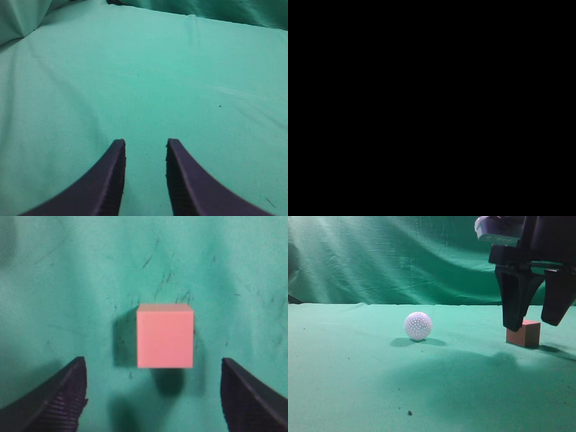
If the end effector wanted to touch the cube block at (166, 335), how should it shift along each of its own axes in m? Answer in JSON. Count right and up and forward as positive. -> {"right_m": 0.007, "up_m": 0.009, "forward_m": 0.007}
